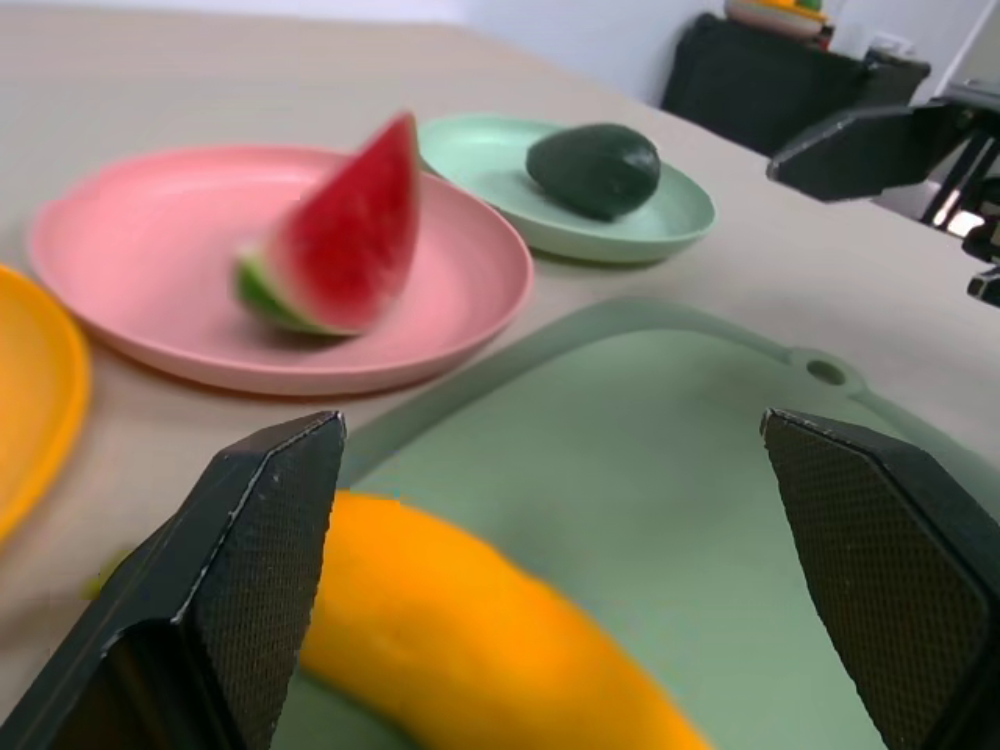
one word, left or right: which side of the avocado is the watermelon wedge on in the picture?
left
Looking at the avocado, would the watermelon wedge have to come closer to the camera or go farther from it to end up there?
farther
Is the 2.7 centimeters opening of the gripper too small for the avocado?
yes
